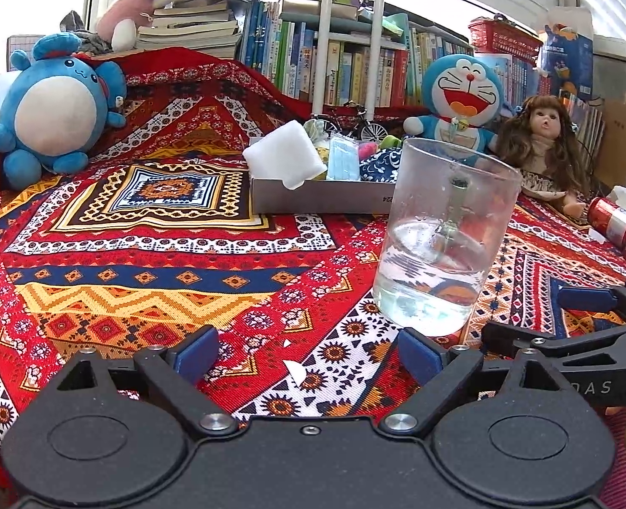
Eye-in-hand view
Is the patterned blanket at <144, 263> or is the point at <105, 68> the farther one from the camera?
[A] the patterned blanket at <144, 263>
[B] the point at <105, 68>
[B] the point at <105, 68>
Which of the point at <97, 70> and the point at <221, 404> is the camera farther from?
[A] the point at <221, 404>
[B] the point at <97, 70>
[B] the point at <97, 70>
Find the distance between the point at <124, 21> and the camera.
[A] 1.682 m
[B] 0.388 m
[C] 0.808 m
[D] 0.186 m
[B] 0.388 m
